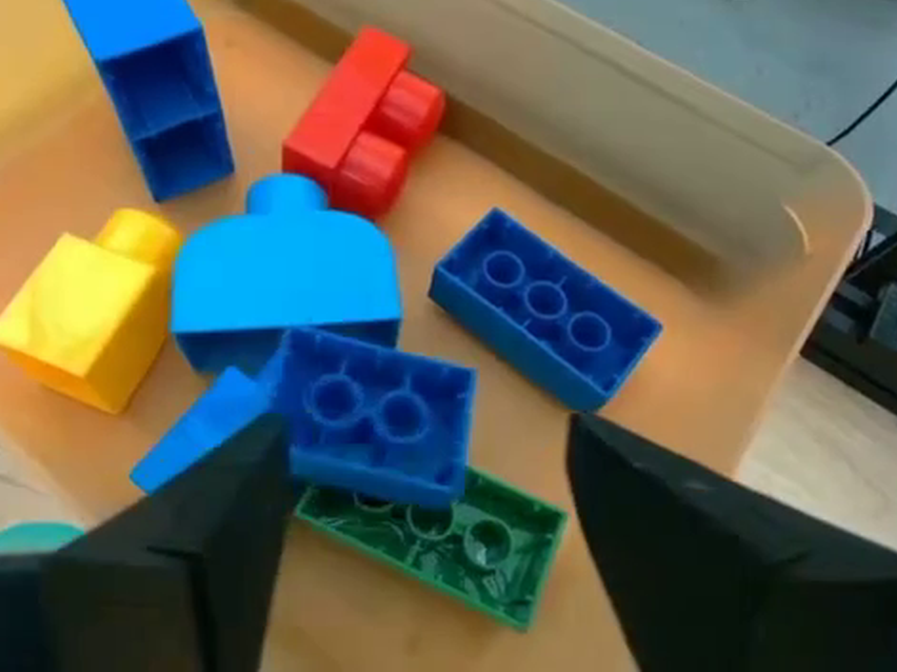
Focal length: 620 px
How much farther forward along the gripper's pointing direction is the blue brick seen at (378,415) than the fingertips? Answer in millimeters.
It's 29mm.
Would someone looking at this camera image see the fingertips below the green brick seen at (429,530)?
No.
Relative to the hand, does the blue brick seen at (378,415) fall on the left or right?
I'm going with left.
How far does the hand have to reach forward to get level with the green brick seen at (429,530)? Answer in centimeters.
3.8cm along the approach axis.
